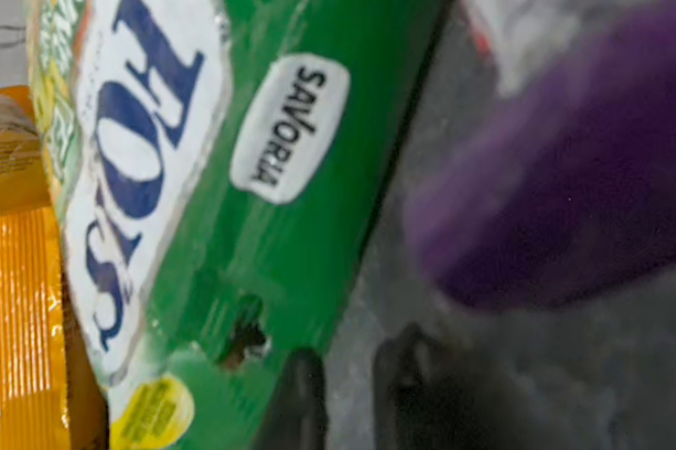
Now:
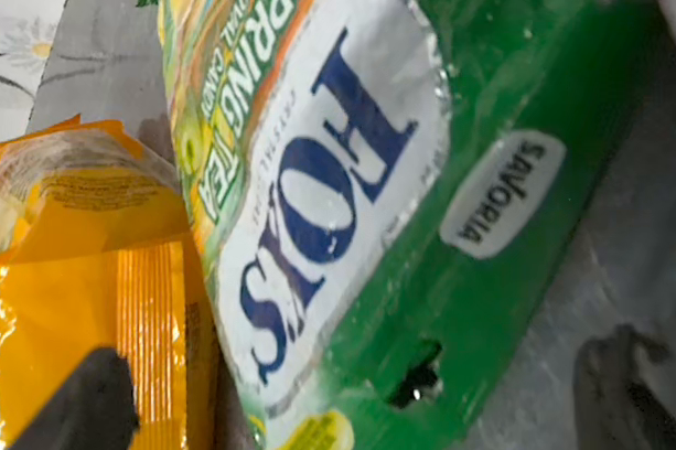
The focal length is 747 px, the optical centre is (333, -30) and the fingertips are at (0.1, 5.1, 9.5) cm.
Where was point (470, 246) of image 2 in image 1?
[266, 190]
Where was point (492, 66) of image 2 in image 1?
out of view
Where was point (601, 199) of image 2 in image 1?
[417, 133]
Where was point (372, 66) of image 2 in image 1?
out of view
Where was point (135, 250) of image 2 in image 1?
[3, 217]
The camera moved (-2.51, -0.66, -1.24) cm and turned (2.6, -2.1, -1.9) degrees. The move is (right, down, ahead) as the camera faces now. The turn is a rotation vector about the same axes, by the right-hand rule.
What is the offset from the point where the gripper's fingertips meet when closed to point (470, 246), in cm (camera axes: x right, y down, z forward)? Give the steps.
In image 1: (266, 190)
Lens distortion: small
With the camera's turn undone = (266, 190) rotated by (-2.6, 2.1, 1.9) degrees = (285, 225)
Shift in x = 285 - 470 = -185 px
Pixels from centre = 285 - 333 = -48 px
Depth = (focal length * move right - pixels from centre * move ahead) / shift = (747 * (-2.51) - (-48) * (-1.24)) / (-185) = (-1874.97 - 59.52) / (-185) = -1934.49 / (-185) = 10.5 cm
Right of the camera: about 1.9 cm
Down from the camera: about 3.6 cm
From the fingertips = (right, down, depth) - fingertips = (1.9, 3.6, 10.5) - (0.1, 5.1, 9.5) = (1.8, -1.5, 1.0) cm
If I closed now, would that point be between the fingertips? maybe
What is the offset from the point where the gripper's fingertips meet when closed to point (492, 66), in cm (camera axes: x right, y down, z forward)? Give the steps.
In image 1: out of view, so can't triangulate
Depth: about 9.7 cm
Right of the camera = (x - centre x) * depth / focal length = (492 - 333) * 9.7 / 747 = 2.1 cm
Down from the camera = (y - centre y) * depth / focal length = (66 - (-30)) * 9.7 / 747 = 1.2 cm
From the fingertips = (right, down, depth) - fingertips = (2.1, 1.2, 9.7) - (0.1, 5.1, 9.5) = (2.0, -3.9, 0.2) cm
If I closed now, would that point be between the fingertips? no
